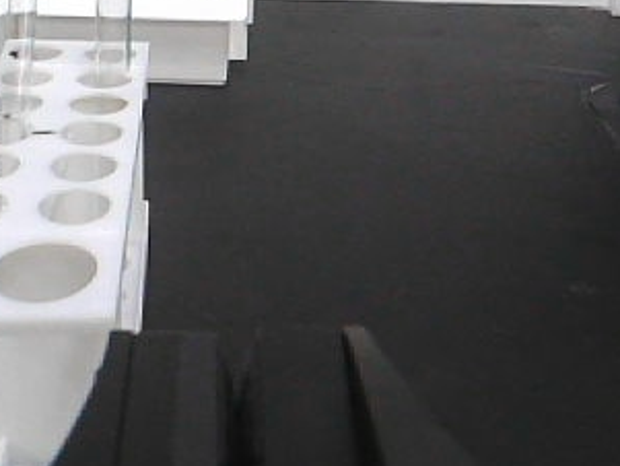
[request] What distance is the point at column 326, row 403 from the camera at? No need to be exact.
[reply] 4 in
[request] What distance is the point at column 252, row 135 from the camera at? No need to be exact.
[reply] 24 in
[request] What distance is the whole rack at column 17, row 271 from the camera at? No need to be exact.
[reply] 12 in
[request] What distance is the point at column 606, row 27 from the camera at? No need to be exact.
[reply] 32 in
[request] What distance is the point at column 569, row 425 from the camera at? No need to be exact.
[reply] 16 in
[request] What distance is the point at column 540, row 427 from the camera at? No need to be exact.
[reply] 16 in
